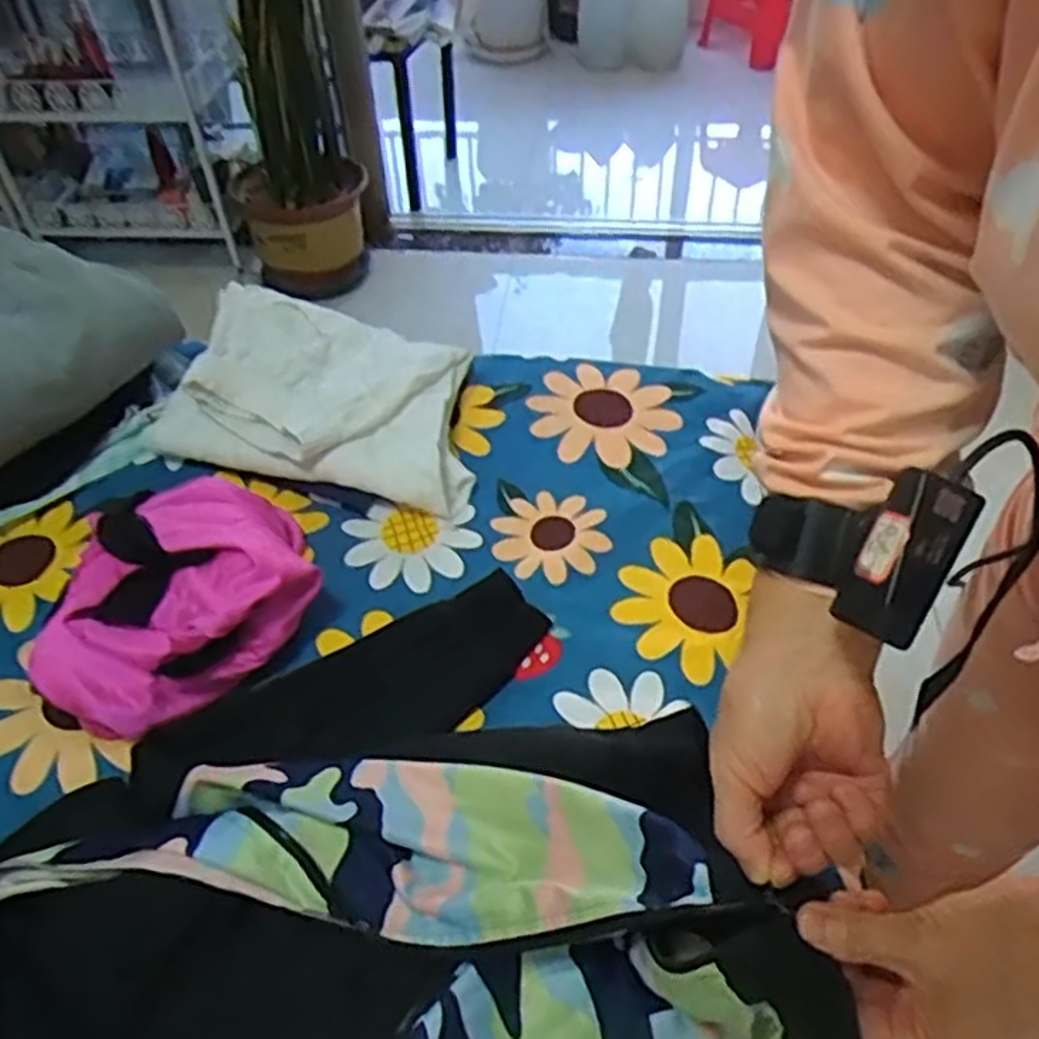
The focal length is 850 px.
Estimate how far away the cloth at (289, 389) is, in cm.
85.0
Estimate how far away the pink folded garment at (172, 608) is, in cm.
69.5
